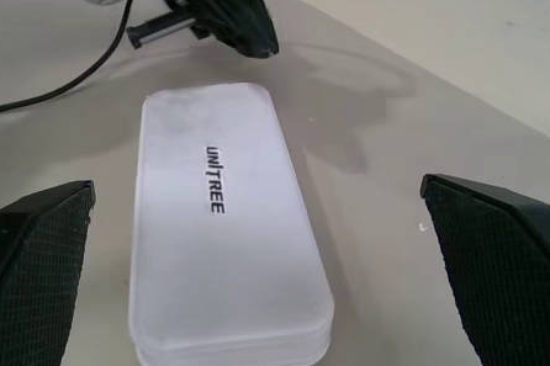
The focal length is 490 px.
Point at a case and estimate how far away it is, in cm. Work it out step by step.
Pixel: (225, 231)
Endpoints: (132, 241), (308, 220)
Apparent size = √((308 − 132)² + (241 − 220)²) = 177 px
Physical size ≈ 8.3 cm
Distance = focal length × physical size / apparent size = 490 × 8.3 / 177 = 23.0 cm
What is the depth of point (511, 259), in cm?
7.2
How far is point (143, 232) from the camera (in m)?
0.232
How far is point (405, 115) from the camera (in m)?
0.344
